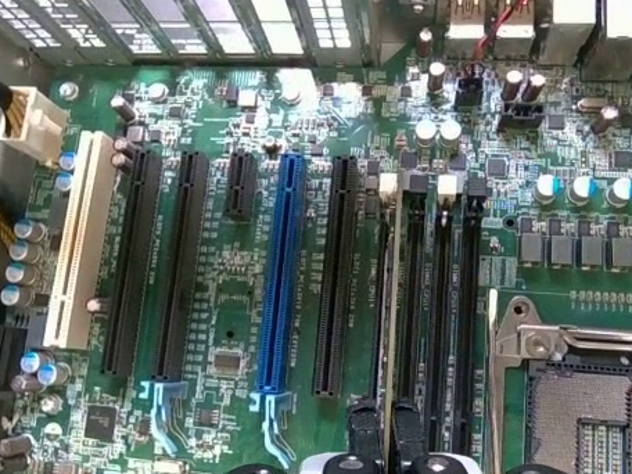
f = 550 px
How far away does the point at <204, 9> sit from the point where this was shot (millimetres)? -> 206 millimetres.
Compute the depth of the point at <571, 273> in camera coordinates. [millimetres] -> 193 millimetres.
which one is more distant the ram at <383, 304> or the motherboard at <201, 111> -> The motherboard.
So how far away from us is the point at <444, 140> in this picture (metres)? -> 0.208 metres.
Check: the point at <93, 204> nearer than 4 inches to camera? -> No.
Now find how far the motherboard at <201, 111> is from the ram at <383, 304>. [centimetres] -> 11.2 centimetres.
